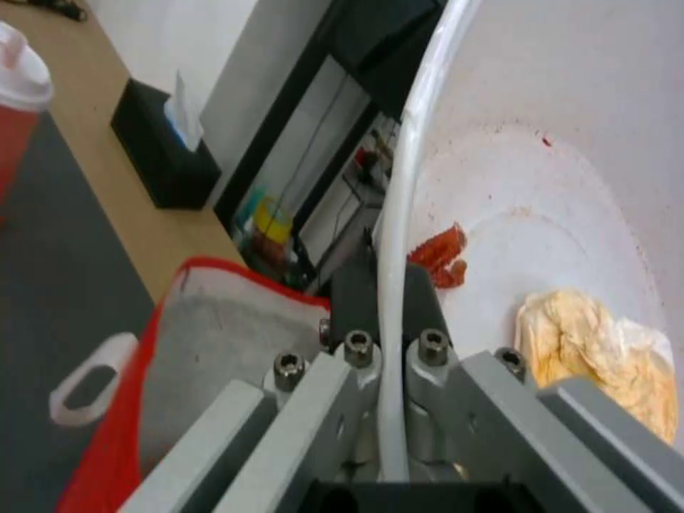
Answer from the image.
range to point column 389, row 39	32.1 inches.
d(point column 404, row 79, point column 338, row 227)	38.0 inches.
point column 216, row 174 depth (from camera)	30.3 inches.
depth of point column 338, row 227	74.7 inches.
